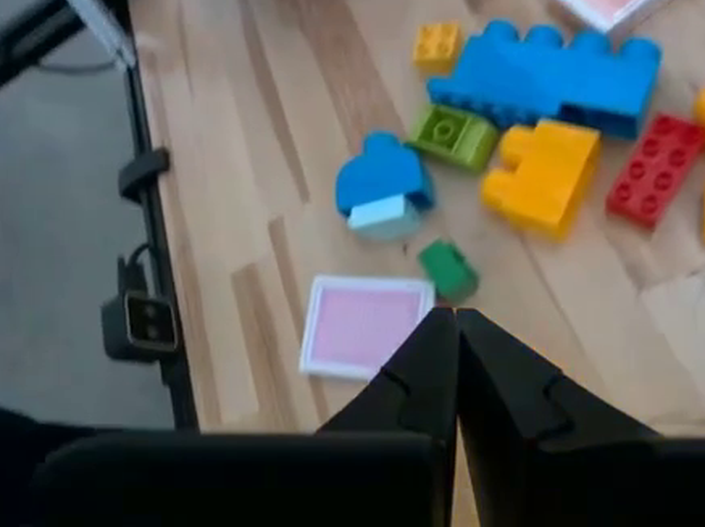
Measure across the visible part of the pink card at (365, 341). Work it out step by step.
Actual size ≈ 6.4 cm
Endpoints: (362, 377), (372, 280)
Size in pixels = √((372 - 362)² + (377 - 280)²) = 98 px
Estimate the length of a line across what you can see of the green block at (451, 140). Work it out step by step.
Actual size ≈ 3.7 cm
Endpoints: (444, 159), (463, 111)
Size in pixels = √((463 - 444)² + (159 - 111)²) = 52 px
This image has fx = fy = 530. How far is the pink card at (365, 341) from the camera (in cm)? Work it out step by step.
Depth = focal length × actual size / size in pixels = 530 × 6.4 / 98 = 34.6 cm
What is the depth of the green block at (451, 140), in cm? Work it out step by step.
Depth = focal length × actual size / size in pixels = 530 × 3.7 / 52 = 37.7 cm
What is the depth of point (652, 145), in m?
0.31
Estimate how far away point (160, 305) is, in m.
0.41
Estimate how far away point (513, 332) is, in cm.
32.6
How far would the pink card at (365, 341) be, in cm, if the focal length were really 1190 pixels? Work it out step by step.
Depth = focal length × actual size / size in pixels = 1190 × 6.4 / 98 = 77.7 cm
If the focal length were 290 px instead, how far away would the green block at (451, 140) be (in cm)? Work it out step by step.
Depth = focal length × actual size / size in pixels = 290 × 3.7 / 52 = 20.6 cm
